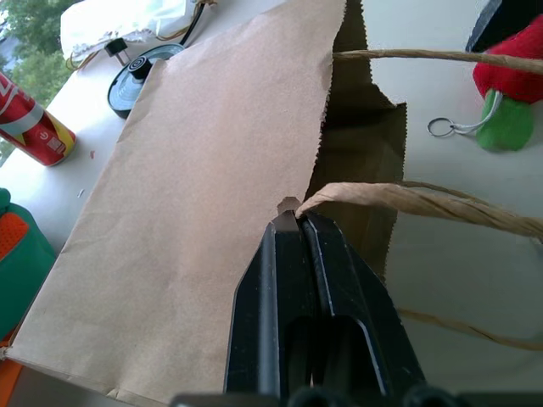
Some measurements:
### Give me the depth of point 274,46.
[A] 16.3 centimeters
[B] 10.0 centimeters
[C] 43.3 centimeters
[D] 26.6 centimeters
A

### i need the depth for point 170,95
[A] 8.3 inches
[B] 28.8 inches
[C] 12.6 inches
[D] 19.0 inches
A

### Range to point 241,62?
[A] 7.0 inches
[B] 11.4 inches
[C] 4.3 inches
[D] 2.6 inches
A

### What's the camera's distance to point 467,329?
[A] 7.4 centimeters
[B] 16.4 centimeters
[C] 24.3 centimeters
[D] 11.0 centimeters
B

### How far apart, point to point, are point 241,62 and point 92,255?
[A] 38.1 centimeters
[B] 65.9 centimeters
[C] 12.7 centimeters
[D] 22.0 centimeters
C

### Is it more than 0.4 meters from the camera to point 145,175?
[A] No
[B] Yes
A

